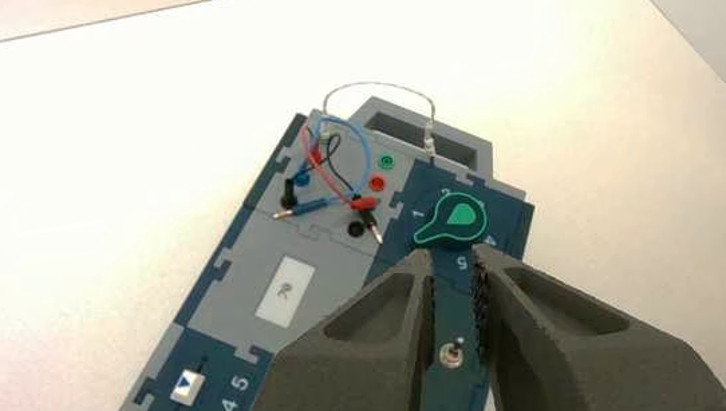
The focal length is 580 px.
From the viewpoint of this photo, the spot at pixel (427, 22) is 689 mm away.
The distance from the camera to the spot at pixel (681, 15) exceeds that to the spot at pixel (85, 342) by 256 mm.
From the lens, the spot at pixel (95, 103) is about 578 mm away.
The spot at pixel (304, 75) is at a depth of 626 mm.
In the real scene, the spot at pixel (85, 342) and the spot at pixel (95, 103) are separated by 233 mm, point to point.
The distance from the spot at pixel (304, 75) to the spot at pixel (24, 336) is 346 mm.
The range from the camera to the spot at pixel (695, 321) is 544 mm.
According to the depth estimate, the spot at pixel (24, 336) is 473 mm from the camera.
